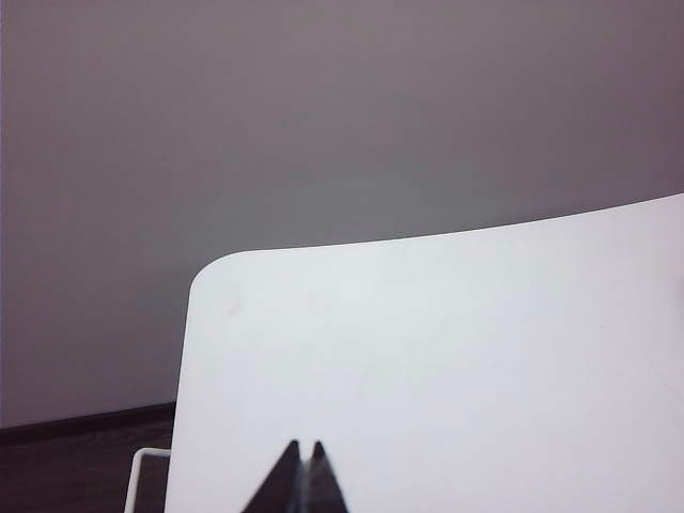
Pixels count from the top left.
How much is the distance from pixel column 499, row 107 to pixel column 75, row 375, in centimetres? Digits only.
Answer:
98
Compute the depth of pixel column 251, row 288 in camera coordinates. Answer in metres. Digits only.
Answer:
0.43
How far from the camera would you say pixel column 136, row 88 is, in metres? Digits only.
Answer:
0.68
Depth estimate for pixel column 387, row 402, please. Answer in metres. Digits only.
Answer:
0.33
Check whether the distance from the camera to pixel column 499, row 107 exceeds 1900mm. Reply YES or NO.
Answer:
NO.
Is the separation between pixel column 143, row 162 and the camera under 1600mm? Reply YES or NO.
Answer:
YES.
